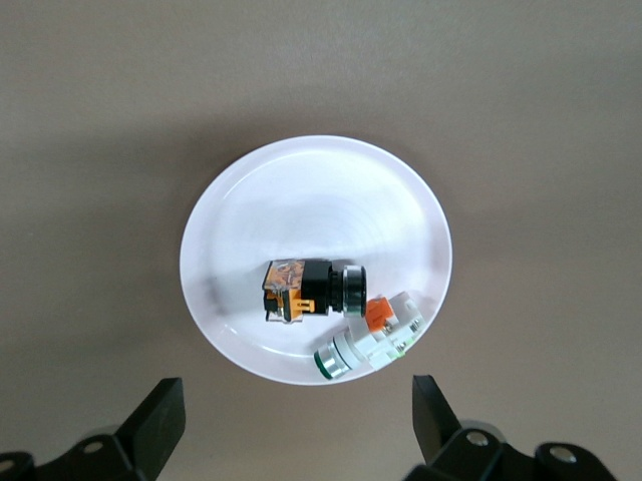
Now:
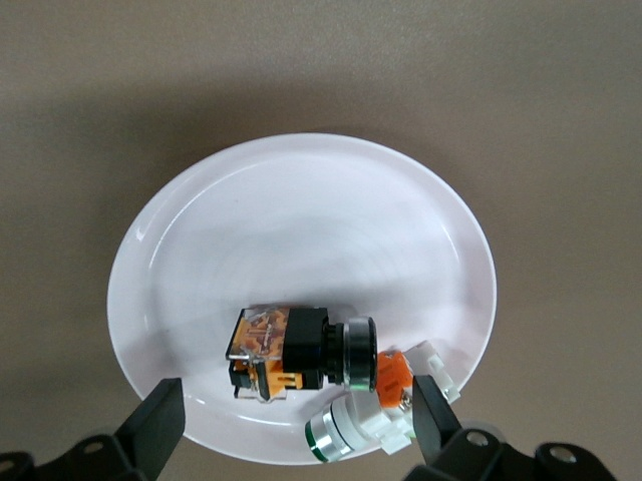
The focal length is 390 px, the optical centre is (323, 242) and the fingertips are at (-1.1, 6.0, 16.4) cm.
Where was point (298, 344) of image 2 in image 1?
[312, 280]
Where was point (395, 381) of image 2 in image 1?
[380, 315]
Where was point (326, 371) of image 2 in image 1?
[331, 299]
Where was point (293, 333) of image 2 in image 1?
[308, 272]
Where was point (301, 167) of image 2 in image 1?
[314, 159]
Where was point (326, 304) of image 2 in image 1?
[331, 259]
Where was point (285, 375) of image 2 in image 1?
[302, 301]
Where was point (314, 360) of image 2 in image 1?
[323, 289]
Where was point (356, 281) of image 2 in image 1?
[353, 243]
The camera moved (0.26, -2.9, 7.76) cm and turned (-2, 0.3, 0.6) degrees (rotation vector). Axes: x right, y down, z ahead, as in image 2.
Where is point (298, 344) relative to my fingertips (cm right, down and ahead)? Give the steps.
Match in image 1: (312, 280)
Lens distortion: small
Without the rotation = (312, 280) rotated by (2, -0.3, -0.6) degrees = (310, 266)
Disparity in y = 266 - 344 = -78 px
Pixels from centre = 266 - 242 = 24 px
Depth = (focal length * move down - pixels from centre * move ahead) / disparity = (390 * (-2.9) - 24 * 7.76) / (-78) = (-1131 - 186.24) / (-78) = -1317.24 / (-78) = 16.9 cm
Right of the camera = (x - centre x) * depth / focal length = (298 - 323) * 16.9 / 390 = -1.1 cm
Down from the camera = (y - centre y) * depth / focal length = (344 - 242) * 16.9 / 390 = 4.4 cm
From the fingertips = (right, down, depth) - fingertips = (-1.1, 4.4, 16.9) - (-1.1, 6.0, 16.4) = (0.0, -1.6, 0.5) cm
Is that point where the fingertips would close? maybe
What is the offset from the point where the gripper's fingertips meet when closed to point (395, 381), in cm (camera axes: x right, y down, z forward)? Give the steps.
Match in image 1: (380, 315)
Lens distortion: small
Without the rotation = (380, 315) rotated by (2, -0.3, -0.6) degrees = (378, 300)
Disparity in y = 300 - 381 = -81 px
Pixels from centre = 300 - 242 = 58 px
Depth = (focal length * move down - pixels from centre * move ahead) / disparity = (390 * (-2.9) - 58 * 7.76) / (-81) = (-1131 - 450.08) / (-81) = -1581.08 / (-81) = 19.5 cm
Right of the camera = (x - centre x) * depth / focal length = (395 - 323) * 19.5 / 390 = 3.6 cm
Down from the camera = (y - centre y) * depth / focal length = (381 - 242) * 19.5 / 390 = 7.0 cm
From the fingertips = (right, down, depth) - fingertips = (3.6, 7.0, 19.5) - (-1.1, 6.0, 16.4) = (4.7, 1.0, 3.1) cm
Is that point where the fingertips would close? no
